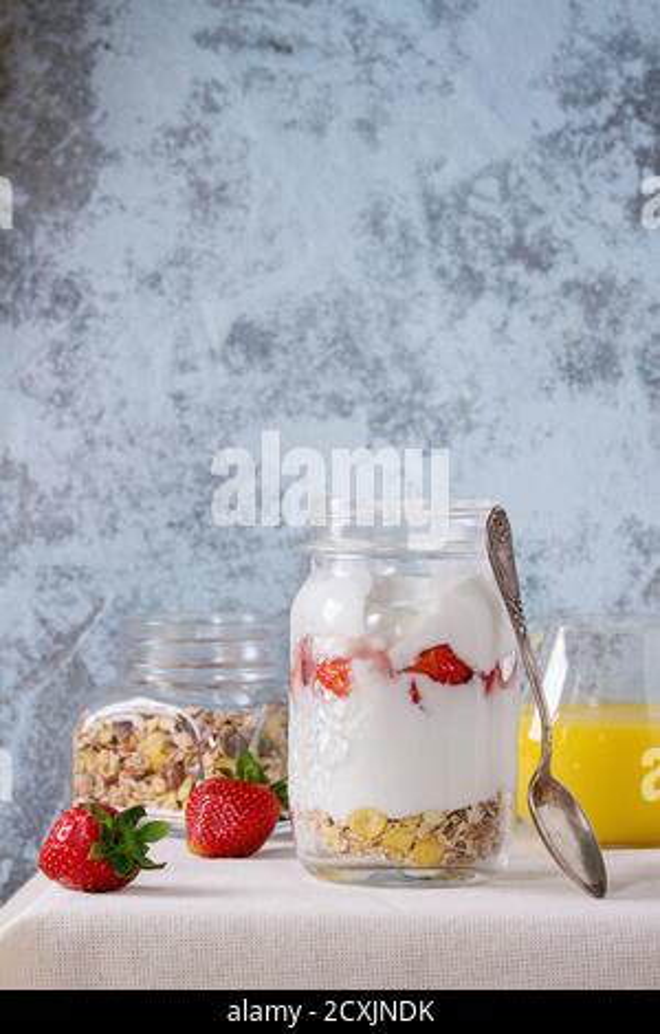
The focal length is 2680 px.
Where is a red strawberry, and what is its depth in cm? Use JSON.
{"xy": [100, 848], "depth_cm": 90.5}
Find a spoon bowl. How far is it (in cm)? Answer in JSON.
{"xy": [566, 832], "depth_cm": 92.9}
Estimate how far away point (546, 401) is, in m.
1.16
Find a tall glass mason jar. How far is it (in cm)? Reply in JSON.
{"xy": [403, 705], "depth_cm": 91.4}
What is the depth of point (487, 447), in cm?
115.7
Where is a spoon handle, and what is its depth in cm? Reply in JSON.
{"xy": [518, 614], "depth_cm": 93.4}
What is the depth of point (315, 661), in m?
0.93
